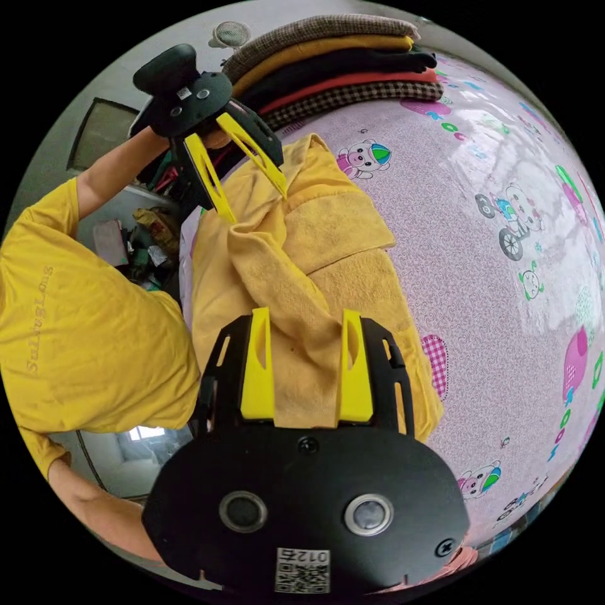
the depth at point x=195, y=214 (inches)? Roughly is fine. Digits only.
22
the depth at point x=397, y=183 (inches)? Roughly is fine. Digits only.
10
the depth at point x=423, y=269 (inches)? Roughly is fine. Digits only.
9
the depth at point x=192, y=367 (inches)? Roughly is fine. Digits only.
18
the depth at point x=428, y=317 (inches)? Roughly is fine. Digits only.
9
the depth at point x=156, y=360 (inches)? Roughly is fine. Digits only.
13
